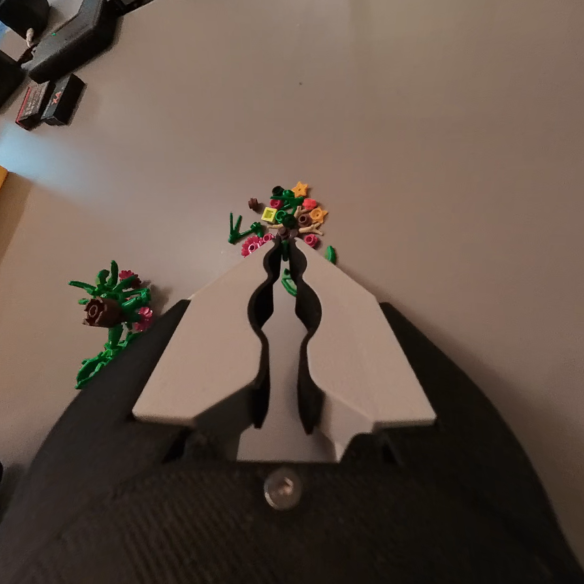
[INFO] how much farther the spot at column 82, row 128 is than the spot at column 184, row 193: 93 millimetres
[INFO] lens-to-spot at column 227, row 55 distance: 242 millimetres
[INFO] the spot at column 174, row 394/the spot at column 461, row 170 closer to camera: the spot at column 174, row 394
